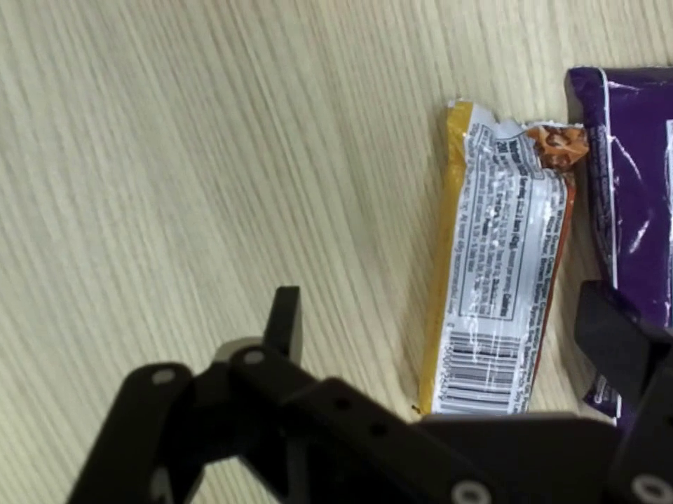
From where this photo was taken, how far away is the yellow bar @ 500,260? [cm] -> About 18.3 centimeters.
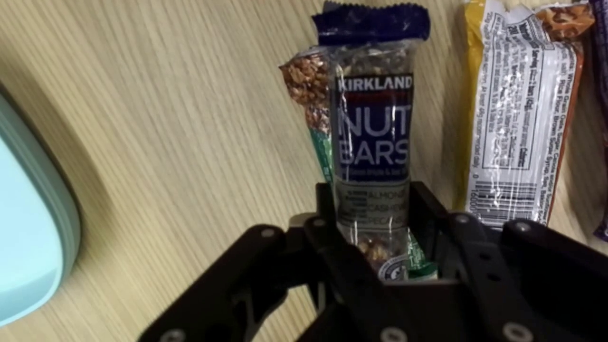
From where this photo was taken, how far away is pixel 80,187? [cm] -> About 23.2 centimeters.
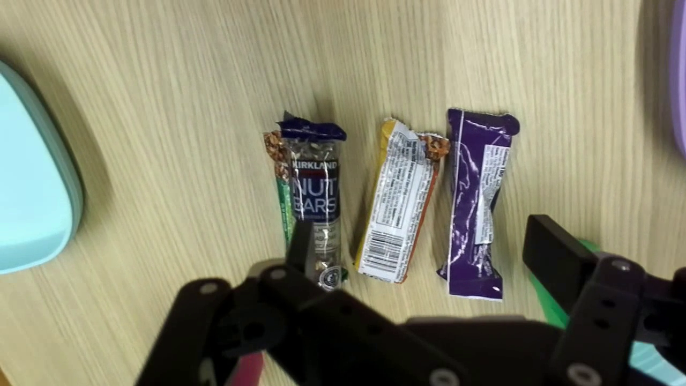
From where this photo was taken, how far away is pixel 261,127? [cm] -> About 29.8 centimeters.
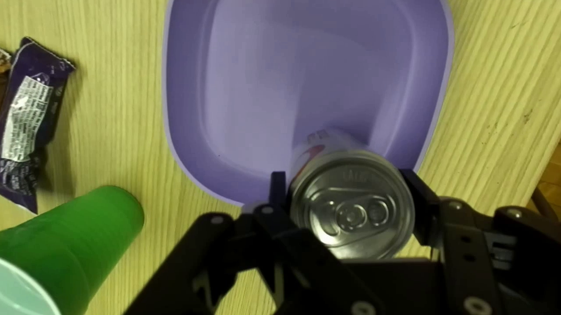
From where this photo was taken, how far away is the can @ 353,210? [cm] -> About 14.2 centimeters.
